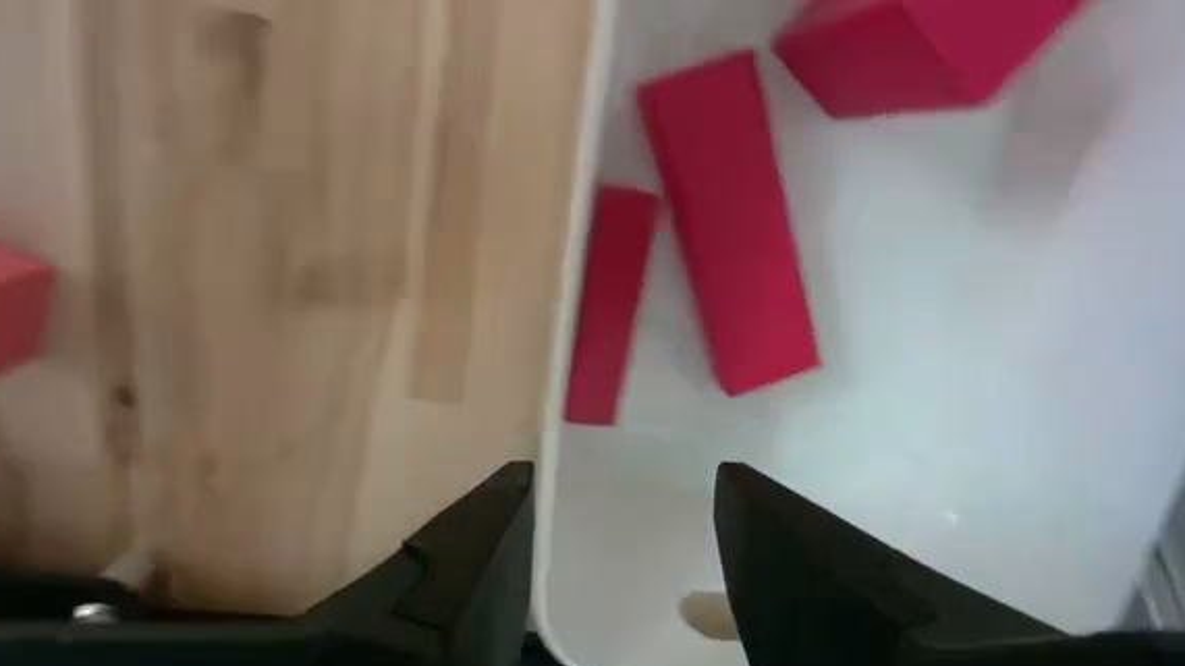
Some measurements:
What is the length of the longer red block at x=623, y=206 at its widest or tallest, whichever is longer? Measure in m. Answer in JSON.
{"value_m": 0.070}

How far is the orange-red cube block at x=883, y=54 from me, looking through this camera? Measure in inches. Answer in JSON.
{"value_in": 5.8}

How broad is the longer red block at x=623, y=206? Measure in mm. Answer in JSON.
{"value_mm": 16}

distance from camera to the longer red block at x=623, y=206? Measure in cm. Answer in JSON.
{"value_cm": 18.6}

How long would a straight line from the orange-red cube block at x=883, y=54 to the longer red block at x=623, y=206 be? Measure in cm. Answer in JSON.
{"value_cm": 7.1}

